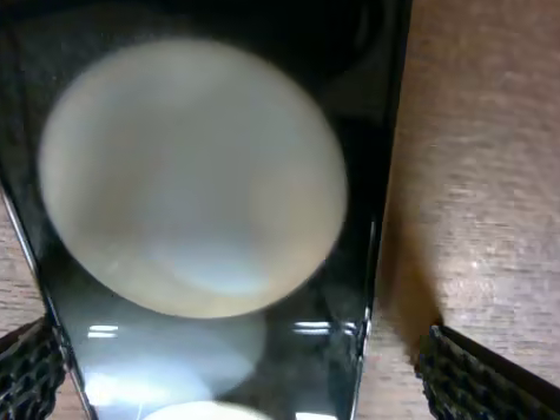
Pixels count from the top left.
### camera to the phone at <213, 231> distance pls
Approximately 7.8 cm.

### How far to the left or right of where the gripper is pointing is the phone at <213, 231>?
For the phone at <213, 231>: 0.7 cm to the left.

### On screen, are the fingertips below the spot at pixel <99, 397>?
No.

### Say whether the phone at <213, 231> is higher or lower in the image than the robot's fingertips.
The phone at <213, 231> is higher in the image.

